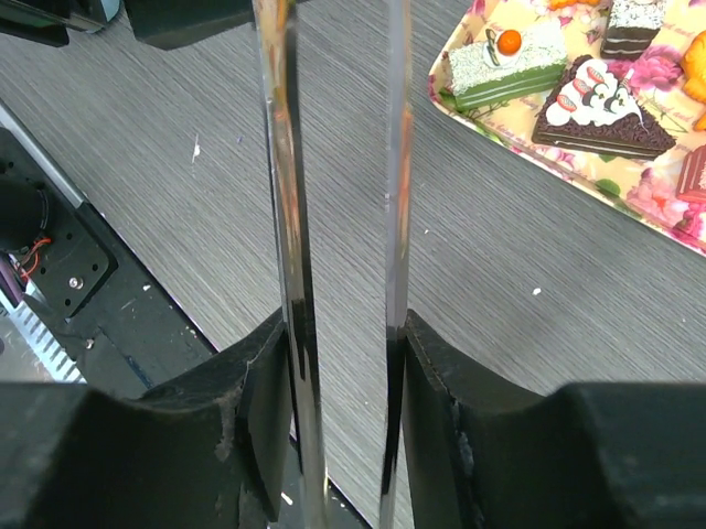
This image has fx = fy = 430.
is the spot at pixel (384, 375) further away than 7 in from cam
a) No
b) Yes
b)
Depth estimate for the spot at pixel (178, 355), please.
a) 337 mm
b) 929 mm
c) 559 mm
a)
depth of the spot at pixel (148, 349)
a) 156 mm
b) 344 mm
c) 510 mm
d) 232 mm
b)
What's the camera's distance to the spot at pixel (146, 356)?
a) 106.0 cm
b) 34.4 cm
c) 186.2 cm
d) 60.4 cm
b)
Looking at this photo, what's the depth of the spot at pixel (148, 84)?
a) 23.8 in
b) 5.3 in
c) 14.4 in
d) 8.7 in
c)
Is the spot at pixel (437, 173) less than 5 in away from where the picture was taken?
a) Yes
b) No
b)
